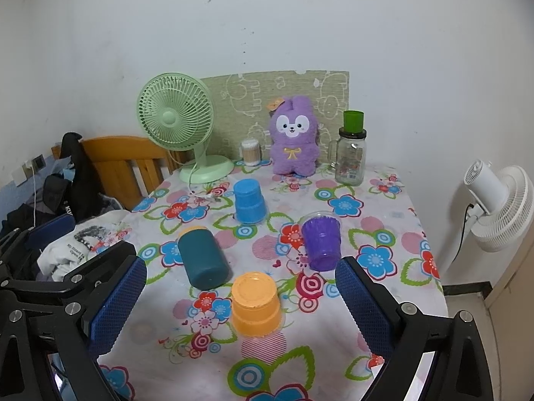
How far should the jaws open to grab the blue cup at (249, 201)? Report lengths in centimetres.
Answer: The blue cup at (249, 201): about 6.0 centimetres.
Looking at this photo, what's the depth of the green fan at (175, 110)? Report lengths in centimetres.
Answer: The depth is 53.7 centimetres.
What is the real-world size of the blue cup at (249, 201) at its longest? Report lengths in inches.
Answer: It's 3.7 inches long.
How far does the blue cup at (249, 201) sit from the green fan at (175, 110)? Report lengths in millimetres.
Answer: Approximately 292 millimetres.
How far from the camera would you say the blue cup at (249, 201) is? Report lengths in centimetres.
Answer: Maybe 45.9 centimetres.
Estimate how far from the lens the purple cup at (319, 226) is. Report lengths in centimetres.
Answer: Somewhere near 35.8 centimetres.
